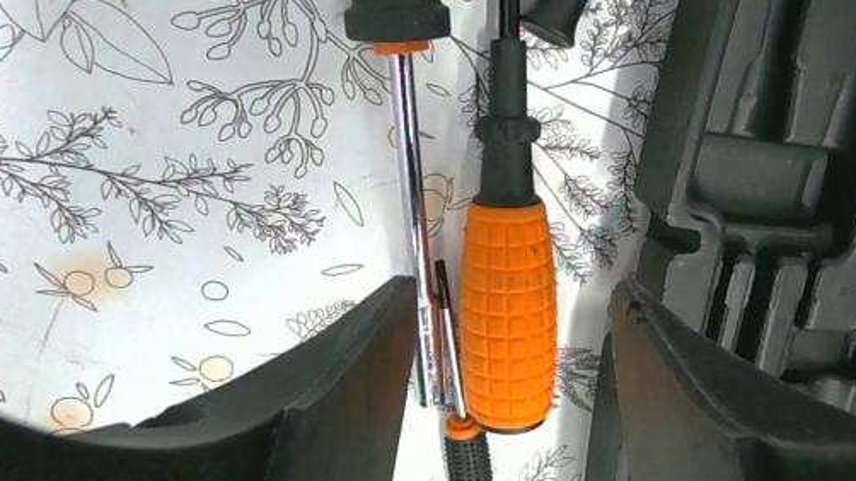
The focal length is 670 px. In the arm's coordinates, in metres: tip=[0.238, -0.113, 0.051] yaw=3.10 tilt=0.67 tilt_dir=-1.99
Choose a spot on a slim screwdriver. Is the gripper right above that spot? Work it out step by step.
Slim screwdriver: pixel (510, 285)
Spot straight below the gripper: (489, 263)
Offset right in the picture ≈ 0.005 m
Offset up in the picture ≈ -0.006 m
Picture right, in the arm's axes = (cos(yaw), sin(yaw)) = (cos(3.10), sin(3.10)) = (-0.999, 0.042)
Picture up, in the arm's axes = (-sin(yaw), cos(yaw)) = (-0.042, -0.999)
Move = offset right * picture right + offset up * picture up = 0.005 * (-0.999, 0.042) + (-0.006) * (-0.042, -0.999) = (-0.005, 0.006) m
New position = tip + move = (0.238, -0.113) + (-0.005, 0.006) = (0.233, -0.107) m
Length of the move = sqrt((-0.005)^2 + 0.006^2) = 0.008 m
Lined up (within 0.02 m)? 0.008 < 0.02, so yes
